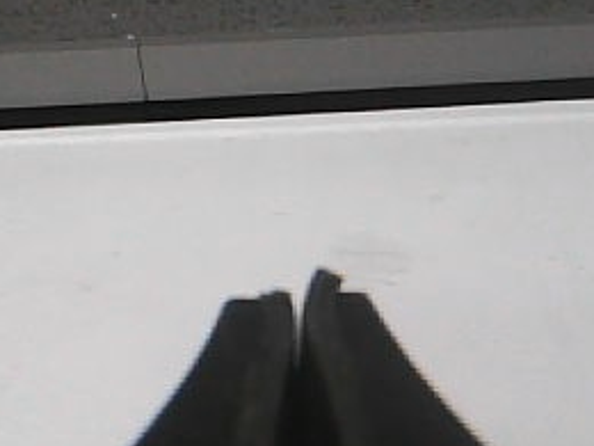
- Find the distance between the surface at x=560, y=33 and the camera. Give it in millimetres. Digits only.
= 605
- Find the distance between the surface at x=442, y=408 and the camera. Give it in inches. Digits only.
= 3.8
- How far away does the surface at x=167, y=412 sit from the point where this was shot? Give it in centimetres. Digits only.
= 9.8
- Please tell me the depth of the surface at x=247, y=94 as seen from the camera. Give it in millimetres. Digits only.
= 636
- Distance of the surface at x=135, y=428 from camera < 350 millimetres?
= No
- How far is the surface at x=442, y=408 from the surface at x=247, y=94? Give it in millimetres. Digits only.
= 548
